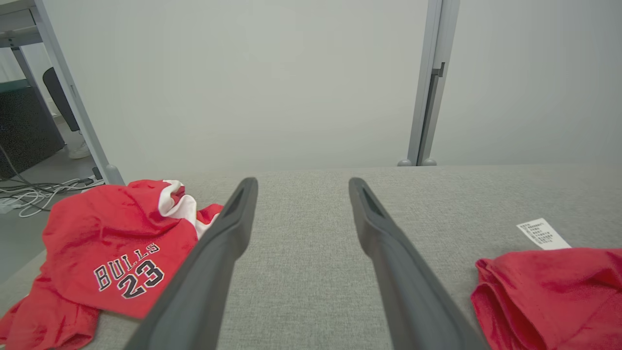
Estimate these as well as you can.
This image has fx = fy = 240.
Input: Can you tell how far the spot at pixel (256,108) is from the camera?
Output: 659 mm, roughly.
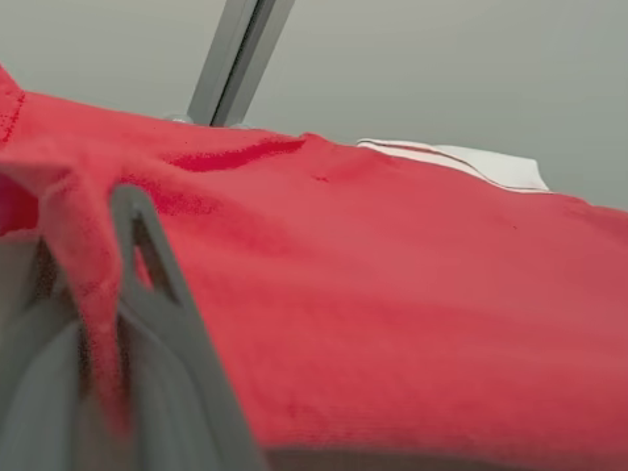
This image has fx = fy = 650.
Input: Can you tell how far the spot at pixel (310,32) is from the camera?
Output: 639 mm, roughly.
